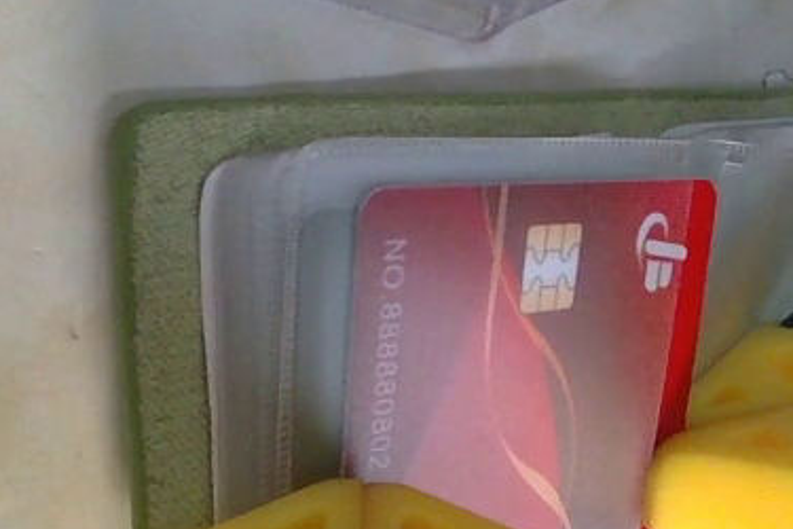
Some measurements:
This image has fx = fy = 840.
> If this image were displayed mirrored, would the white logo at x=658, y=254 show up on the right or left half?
Left
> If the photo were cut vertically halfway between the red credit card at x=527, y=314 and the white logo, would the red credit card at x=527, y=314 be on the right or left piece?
Left
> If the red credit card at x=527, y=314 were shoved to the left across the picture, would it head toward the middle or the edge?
The middle
